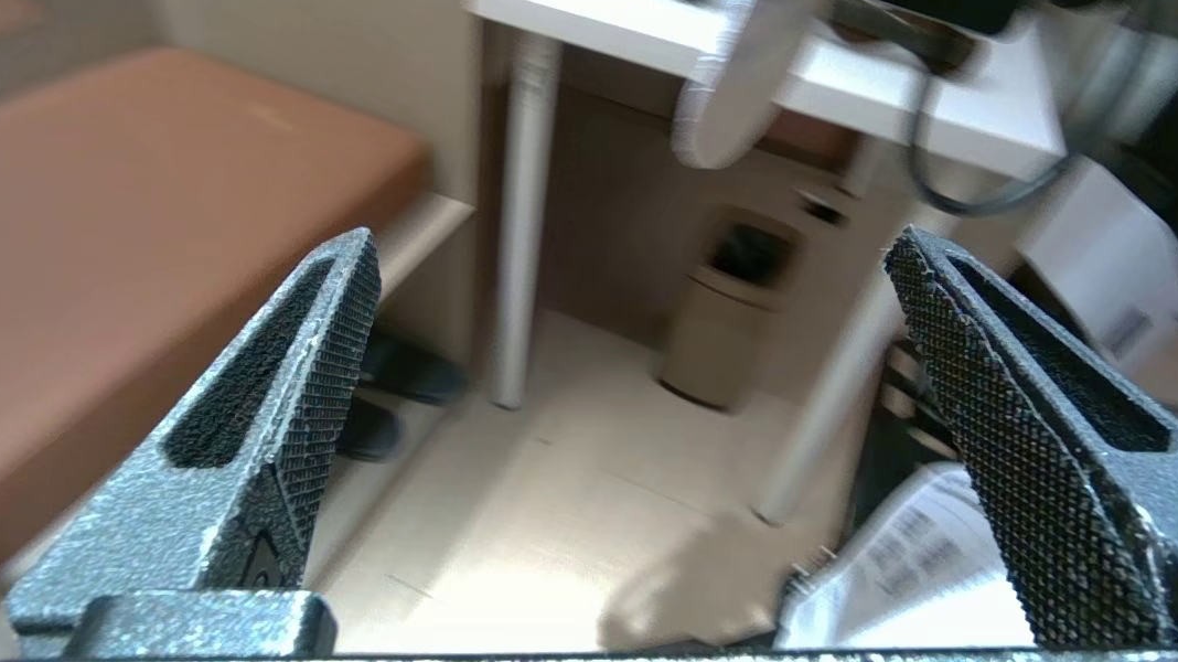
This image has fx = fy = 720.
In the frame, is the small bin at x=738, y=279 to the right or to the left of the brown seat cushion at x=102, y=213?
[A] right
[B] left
A
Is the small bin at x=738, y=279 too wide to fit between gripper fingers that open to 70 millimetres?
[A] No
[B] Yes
B
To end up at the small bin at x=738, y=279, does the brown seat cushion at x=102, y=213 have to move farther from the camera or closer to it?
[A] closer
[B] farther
B
